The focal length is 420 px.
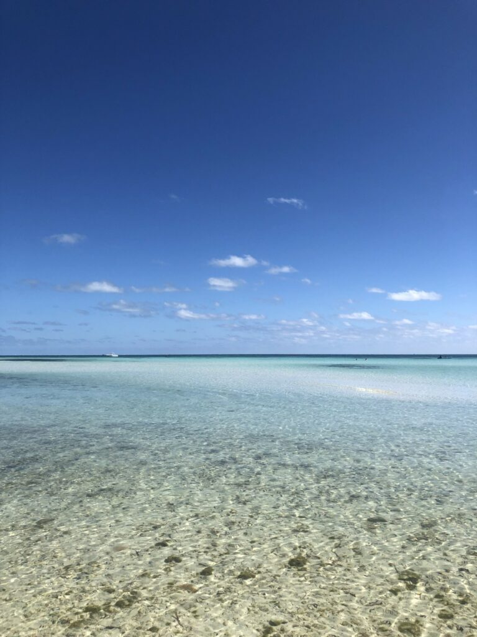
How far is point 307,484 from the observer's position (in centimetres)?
892

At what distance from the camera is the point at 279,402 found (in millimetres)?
23766

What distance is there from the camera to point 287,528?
6.63 m

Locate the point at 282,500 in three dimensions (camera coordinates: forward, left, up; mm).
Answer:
(7941, -842, -3446)

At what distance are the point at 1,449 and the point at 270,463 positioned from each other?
25.3ft

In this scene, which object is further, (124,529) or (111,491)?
(111,491)

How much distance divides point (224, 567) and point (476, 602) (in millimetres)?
2938

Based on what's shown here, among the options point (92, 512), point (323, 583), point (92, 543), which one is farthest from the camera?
point (92, 512)

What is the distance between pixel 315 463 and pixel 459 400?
18208 millimetres

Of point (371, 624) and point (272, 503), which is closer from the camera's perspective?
point (371, 624)

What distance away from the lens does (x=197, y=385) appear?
35.2 m

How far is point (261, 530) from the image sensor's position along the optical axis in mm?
6547

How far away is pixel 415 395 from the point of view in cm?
2739

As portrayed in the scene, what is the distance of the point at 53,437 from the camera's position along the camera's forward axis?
13.9 metres

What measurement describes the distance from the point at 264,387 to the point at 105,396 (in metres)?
12.9

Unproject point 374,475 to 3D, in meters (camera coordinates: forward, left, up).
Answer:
(9.59, -3.11, -3.59)

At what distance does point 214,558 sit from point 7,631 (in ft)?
8.20

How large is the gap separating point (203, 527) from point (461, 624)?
3.73 meters

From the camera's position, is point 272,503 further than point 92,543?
Yes

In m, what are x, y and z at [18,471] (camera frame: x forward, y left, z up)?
(9.83, 5.17, -3.58)

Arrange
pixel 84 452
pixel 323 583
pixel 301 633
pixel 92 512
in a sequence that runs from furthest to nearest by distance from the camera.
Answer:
pixel 84 452 → pixel 92 512 → pixel 323 583 → pixel 301 633

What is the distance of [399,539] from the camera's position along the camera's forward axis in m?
6.21

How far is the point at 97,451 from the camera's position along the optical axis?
11.9 metres
